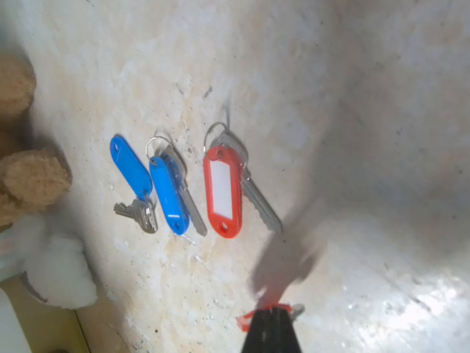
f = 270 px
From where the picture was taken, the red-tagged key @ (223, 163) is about 13.5 cm away.
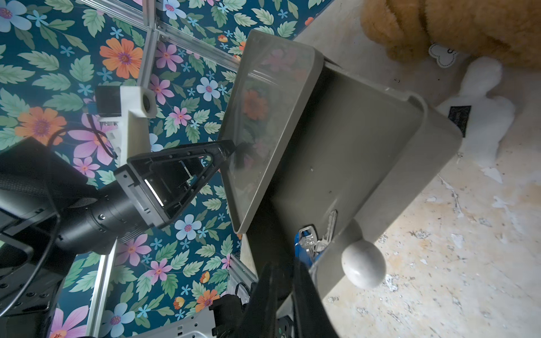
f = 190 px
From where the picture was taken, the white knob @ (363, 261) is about 12.2 cm away.
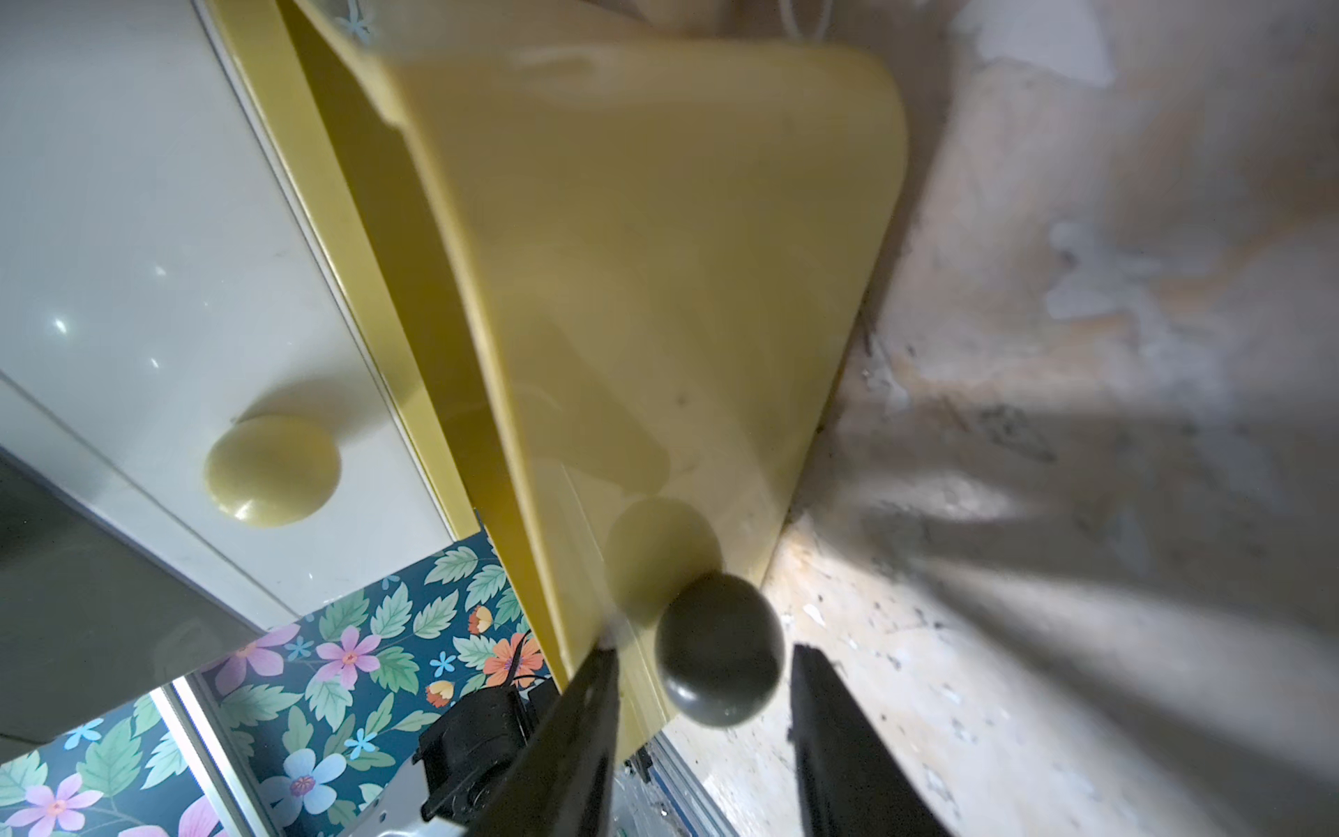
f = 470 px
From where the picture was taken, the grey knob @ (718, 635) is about 9.0 cm away.
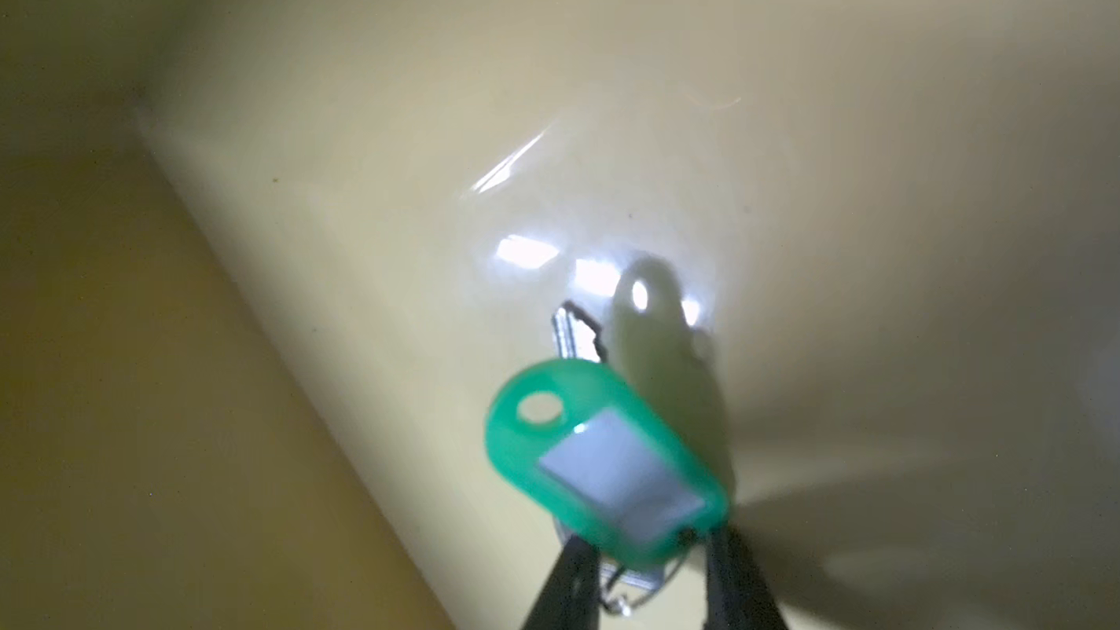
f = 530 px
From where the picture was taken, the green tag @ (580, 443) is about 8.1 cm away.
